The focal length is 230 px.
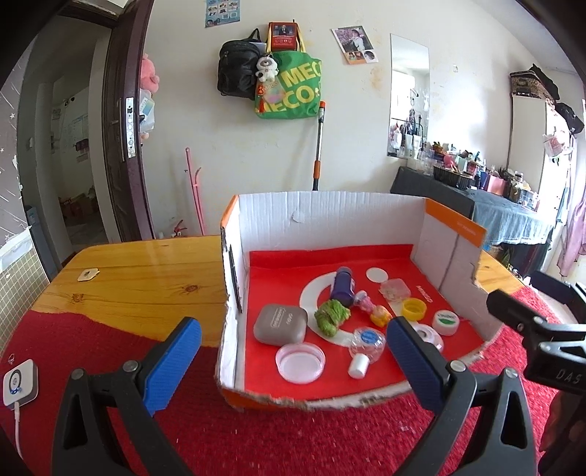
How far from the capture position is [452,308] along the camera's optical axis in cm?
23.9

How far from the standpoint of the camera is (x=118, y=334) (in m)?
0.193

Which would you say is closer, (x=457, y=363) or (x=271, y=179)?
(x=457, y=363)

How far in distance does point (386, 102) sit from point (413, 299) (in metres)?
1.317

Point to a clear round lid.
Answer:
[300, 363]

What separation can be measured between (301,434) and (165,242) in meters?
0.415

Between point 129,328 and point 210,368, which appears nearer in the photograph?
point 210,368

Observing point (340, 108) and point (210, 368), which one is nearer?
point (210, 368)

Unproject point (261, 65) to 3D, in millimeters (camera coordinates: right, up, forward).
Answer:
(-147, 875, 760)

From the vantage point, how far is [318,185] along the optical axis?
1.290m

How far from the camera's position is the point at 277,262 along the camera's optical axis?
0.313m

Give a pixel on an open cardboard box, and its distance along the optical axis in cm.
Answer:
[329, 216], 29.9 cm

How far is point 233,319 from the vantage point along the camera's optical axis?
0.202m

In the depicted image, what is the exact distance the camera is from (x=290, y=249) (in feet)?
1.024

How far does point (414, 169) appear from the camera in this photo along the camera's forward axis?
45.67 inches

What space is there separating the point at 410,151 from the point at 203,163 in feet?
4.211

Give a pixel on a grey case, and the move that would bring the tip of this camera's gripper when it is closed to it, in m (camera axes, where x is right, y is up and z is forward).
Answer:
[279, 323], offset (-0.013, -0.031, 0.075)

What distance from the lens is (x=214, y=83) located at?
91.3cm

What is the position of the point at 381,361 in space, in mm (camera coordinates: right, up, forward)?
(81, -100, 180)

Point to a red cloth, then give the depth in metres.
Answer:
[256, 435], 0.127 metres

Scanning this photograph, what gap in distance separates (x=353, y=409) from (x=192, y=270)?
11.33 inches
